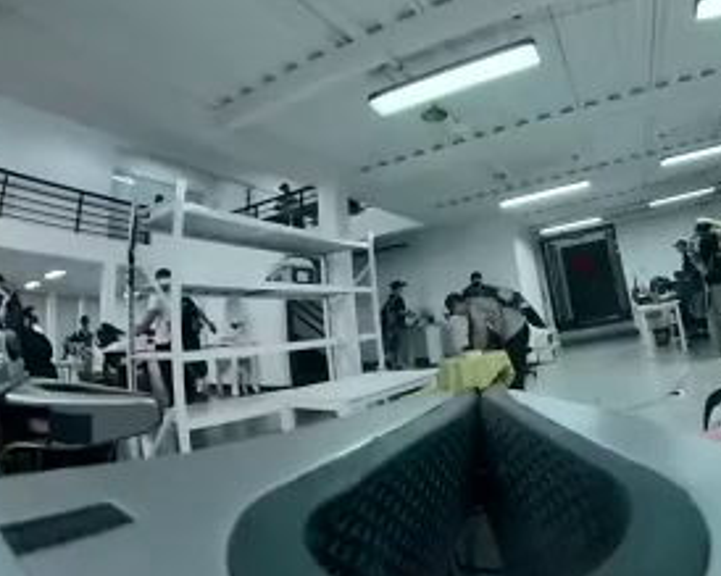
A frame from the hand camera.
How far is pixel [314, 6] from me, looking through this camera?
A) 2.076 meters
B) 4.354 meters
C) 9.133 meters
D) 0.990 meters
A)
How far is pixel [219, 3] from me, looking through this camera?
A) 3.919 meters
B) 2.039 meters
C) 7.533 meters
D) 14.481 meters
B)
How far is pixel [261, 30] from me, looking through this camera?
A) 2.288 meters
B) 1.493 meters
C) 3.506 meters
A)
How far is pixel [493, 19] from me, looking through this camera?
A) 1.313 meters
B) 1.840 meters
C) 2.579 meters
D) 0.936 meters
B)
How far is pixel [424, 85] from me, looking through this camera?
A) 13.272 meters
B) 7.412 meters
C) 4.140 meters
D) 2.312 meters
D)
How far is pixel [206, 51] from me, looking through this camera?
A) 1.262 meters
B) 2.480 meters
B)
